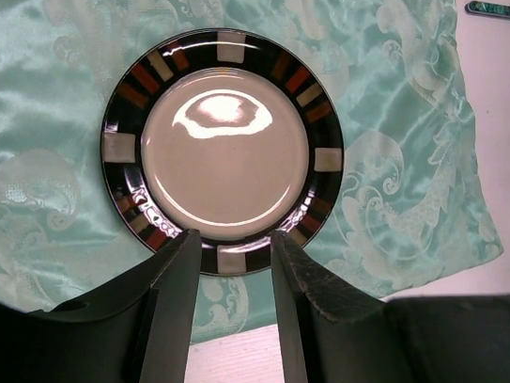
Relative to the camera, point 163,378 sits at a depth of 87 mm.
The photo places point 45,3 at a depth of 309 mm.
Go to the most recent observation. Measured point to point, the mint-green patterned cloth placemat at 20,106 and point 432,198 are 416 mm apart.
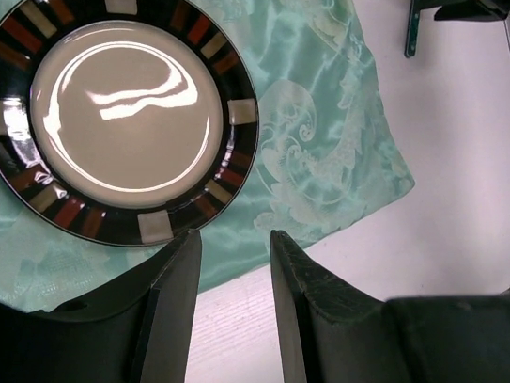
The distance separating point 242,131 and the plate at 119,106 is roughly 113 mm.
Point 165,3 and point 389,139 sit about 298 mm from each other.
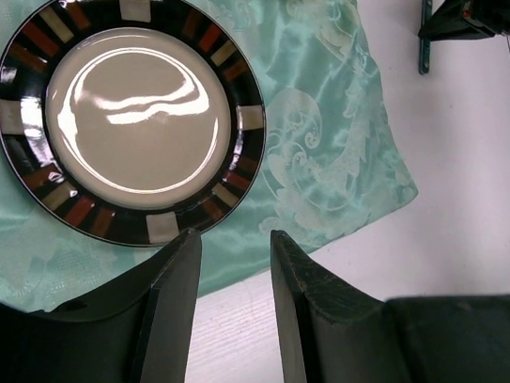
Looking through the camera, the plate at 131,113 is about 319 mm away.
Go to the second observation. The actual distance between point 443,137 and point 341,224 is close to 225 mm.
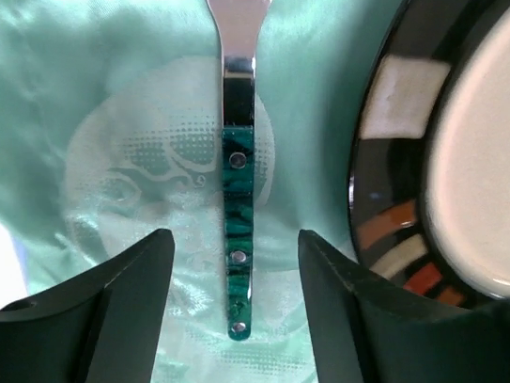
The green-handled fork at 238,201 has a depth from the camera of 149 mm.
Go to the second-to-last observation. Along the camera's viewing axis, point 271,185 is 382 mm out.
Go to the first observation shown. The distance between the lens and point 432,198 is 411 mm.
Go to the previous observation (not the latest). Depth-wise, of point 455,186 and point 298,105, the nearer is point 298,105.
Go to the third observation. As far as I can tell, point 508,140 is 595 mm from the camera.
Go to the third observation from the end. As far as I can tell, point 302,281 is 89 mm from the camera.
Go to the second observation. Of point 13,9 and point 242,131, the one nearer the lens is point 13,9.
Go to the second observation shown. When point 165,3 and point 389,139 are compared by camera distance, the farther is point 389,139.
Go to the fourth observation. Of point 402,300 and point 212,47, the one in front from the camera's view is point 402,300.
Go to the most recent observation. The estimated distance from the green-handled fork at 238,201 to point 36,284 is 111 mm.
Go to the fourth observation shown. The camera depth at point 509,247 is 157 mm.
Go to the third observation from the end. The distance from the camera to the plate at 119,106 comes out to 310 mm.
